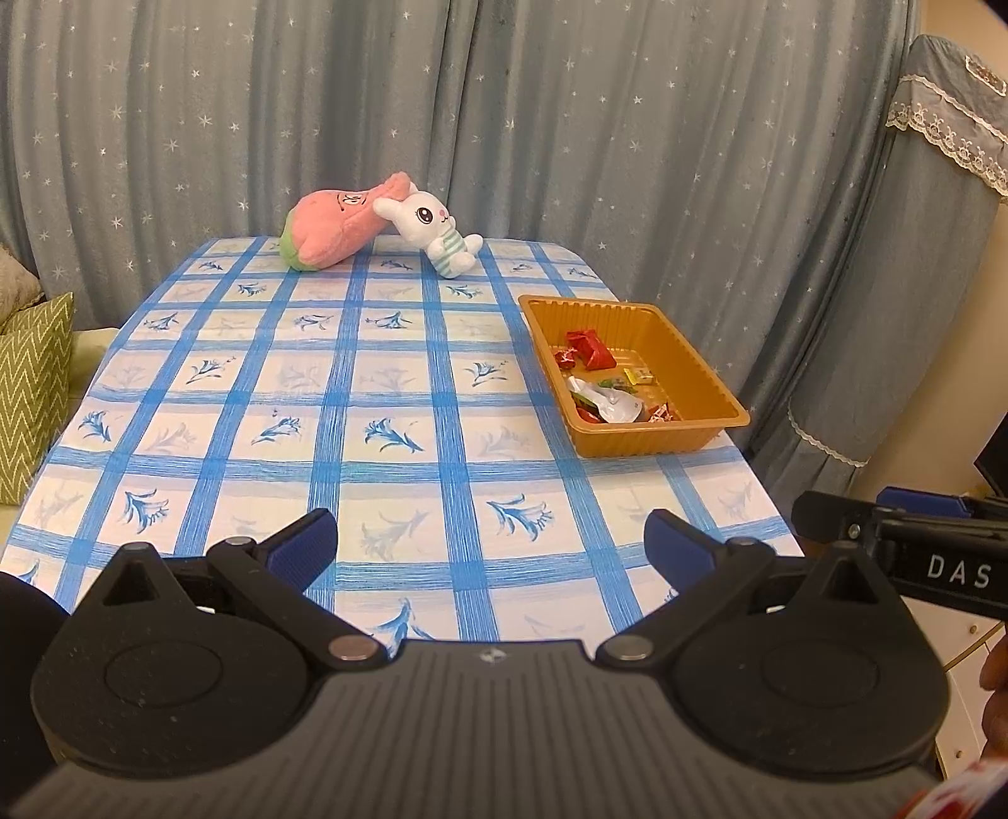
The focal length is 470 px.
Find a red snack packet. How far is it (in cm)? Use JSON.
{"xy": [596, 356], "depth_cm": 60.4}
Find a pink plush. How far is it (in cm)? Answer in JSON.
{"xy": [331, 225], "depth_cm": 68.8}
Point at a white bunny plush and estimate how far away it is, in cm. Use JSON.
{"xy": [421, 220], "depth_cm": 70.2}
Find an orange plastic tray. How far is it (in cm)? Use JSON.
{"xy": [638, 334], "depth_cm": 66.2}
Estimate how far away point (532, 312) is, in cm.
58.3
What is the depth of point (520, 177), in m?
0.948
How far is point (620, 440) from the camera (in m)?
0.454
